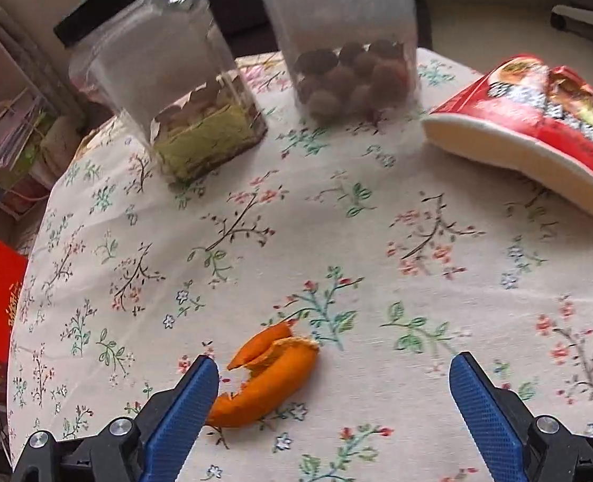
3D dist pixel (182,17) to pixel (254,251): 152 mm
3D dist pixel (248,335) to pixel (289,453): 67 mm
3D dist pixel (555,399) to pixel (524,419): 81 mm
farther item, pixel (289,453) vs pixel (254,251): Pixel (254,251)
